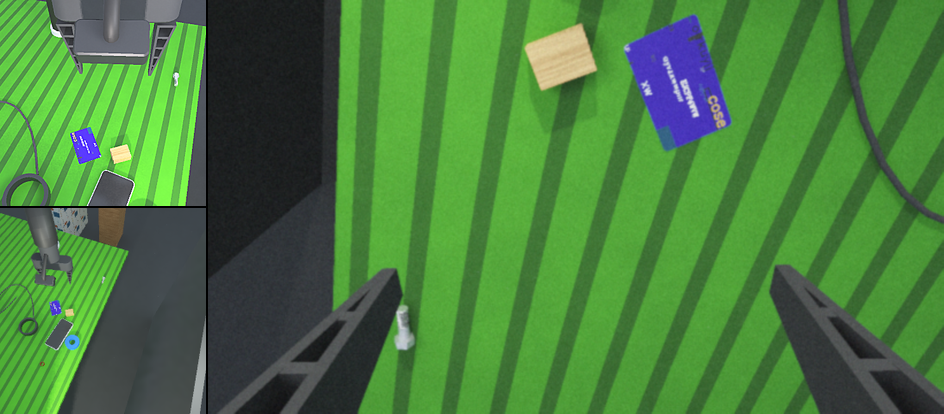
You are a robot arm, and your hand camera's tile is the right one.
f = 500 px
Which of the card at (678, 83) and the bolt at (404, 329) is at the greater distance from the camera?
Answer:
the bolt
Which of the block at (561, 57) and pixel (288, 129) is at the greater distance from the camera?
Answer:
pixel (288, 129)
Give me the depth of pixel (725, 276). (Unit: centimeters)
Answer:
43.5 cm
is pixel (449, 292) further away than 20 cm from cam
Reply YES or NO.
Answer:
YES
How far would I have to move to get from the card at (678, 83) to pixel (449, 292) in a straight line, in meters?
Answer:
0.264 m
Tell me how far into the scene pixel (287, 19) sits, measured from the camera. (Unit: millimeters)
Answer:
930 mm
